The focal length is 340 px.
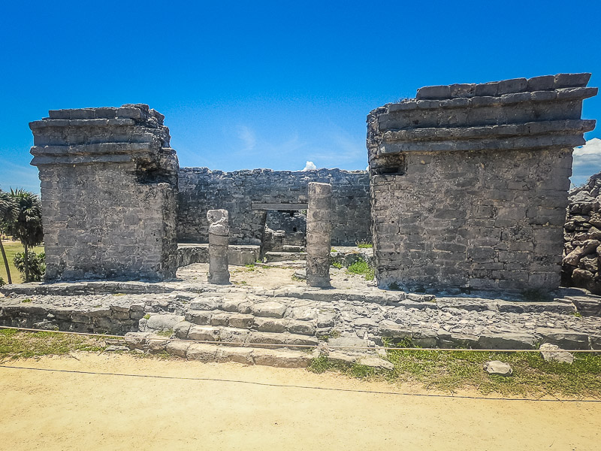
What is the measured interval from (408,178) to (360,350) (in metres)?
3.63

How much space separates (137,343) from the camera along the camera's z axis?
5945mm

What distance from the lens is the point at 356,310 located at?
253 inches

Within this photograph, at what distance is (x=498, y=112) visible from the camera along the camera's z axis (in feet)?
22.1

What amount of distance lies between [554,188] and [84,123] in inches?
406

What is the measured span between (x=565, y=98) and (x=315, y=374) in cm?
671

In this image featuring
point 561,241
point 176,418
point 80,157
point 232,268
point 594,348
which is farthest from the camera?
point 232,268

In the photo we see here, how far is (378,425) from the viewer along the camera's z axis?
3869 millimetres

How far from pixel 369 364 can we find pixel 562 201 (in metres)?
5.02

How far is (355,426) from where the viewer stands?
387 cm

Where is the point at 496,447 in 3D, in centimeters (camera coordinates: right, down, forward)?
(202, 229, 350)

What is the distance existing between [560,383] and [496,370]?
2.55 ft

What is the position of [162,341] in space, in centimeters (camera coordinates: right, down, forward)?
(-237, 199, 584)

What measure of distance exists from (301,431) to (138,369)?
2960mm

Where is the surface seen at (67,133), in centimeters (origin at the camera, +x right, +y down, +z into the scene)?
(-563, -223, 822)

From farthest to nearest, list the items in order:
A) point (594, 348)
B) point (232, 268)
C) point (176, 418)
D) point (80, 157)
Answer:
point (232, 268), point (80, 157), point (594, 348), point (176, 418)

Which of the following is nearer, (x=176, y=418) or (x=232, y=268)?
(x=176, y=418)

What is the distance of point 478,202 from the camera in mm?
6859

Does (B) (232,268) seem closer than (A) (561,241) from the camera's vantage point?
No

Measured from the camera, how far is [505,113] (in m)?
6.70

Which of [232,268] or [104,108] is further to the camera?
[232,268]

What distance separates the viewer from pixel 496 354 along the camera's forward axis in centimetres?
534

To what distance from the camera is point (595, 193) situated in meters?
8.12
